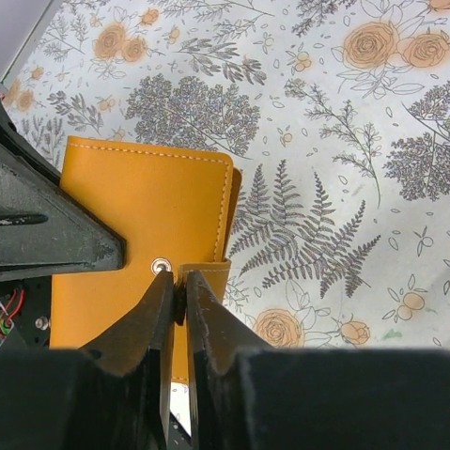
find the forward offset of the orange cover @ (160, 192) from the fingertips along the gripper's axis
3.9 cm.
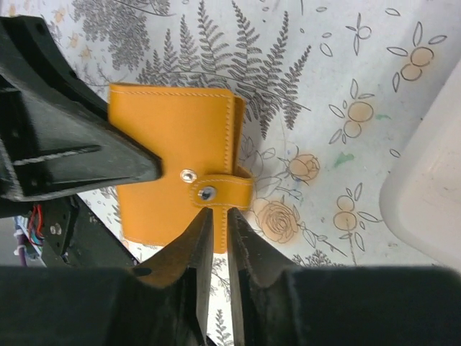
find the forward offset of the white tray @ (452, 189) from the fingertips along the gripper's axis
0.6 cm.
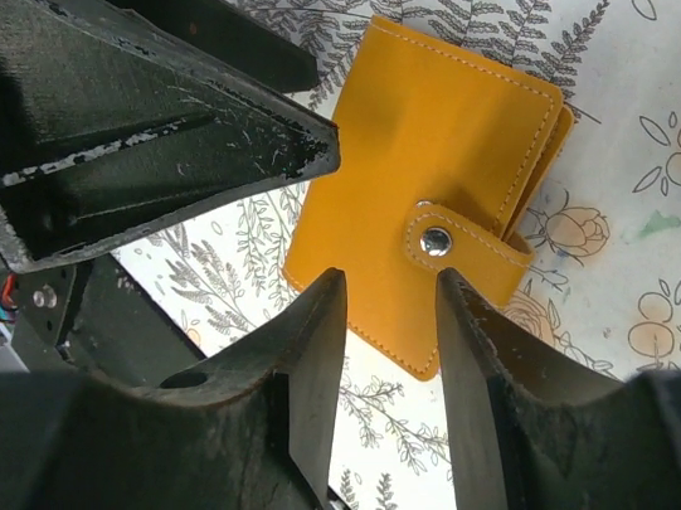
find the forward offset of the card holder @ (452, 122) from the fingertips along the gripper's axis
4.7 cm.
